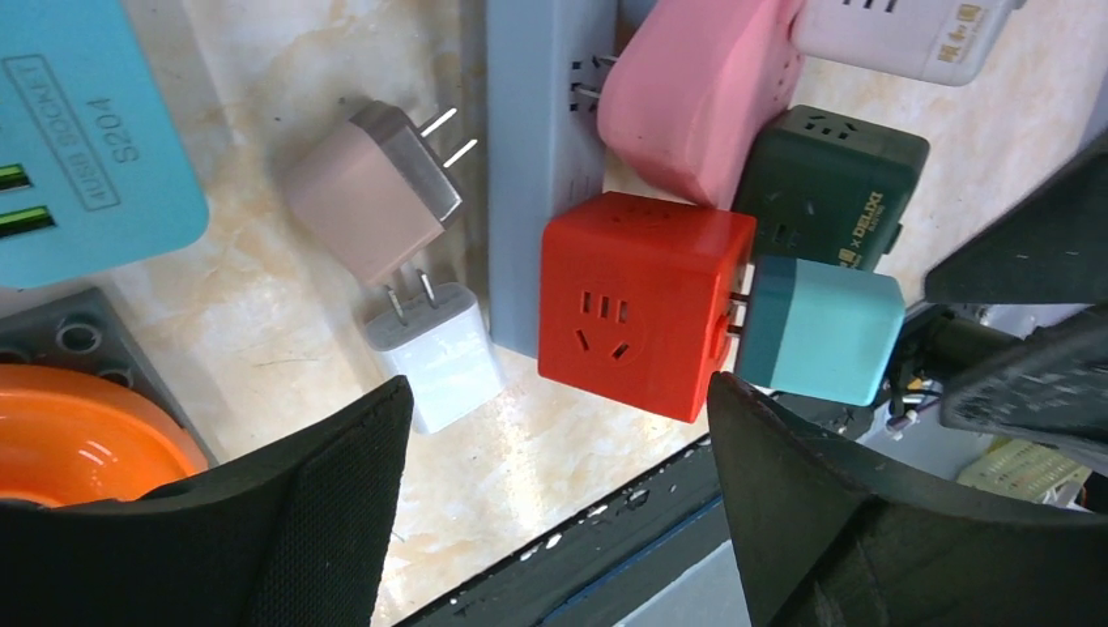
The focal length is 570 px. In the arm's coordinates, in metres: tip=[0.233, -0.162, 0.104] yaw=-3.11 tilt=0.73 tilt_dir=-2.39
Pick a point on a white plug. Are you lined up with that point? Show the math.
White plug: pixel (429, 338)
Where the gripper would land if lowered straight down: (448, 298)
Gap right in the picture ≈ -0.011 m
Gap up in the picture ≈ -0.011 m
Picture right, in the arm's axes = (cos(yaw), sin(yaw)) = (cos(-3.11), sin(-3.11)) = (-1.000, -0.032)
Picture up, in the arm's axes = (-sin(yaw), cos(yaw)) = (0.032, -1.000)
Move = gap right × picture right + gap up × picture up = -0.011 × (-1.000, -0.032) + (-0.011) × (0.032, -1.000) = (0.011, 0.011) m
Goal = tip + move = (0.233, -0.162) + (0.011, 0.011) = (0.244, -0.151) m
Length of the move = √(0.011² + 0.011²) = 0.016 m
Lined up (within 0.02 m)? 0.016 < 0.02, so yes
